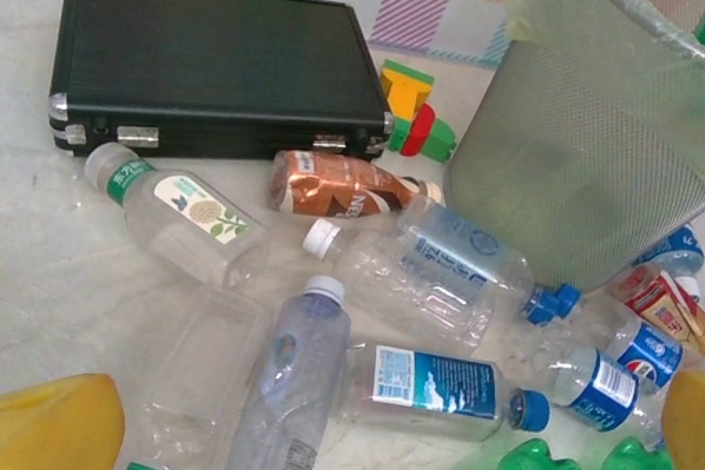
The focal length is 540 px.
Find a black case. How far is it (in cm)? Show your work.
Location: (172, 67)
Edge pixels: (56, 58), (386, 103)
Apparent size = √((386 - 56)² + (103 - 58)²) = 333 px
Actual size ≈ 29.0 cm
Depth = focal length × actual size / apparent size = 540 × 29.0 / 333 = 47.0 cm
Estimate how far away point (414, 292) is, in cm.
42.4
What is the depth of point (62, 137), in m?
0.437
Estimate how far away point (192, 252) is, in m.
0.392
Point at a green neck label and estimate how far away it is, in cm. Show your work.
Location: (129, 170)
Edge pixels: (110, 197), (143, 160)
Apparent size = √((143 - 110)² + (197 - 160)²) = 50 px
Actual size ≈ 3.8 cm
Depth = focal length × actual size / apparent size = 540 × 3.8 / 50 = 41.0 cm
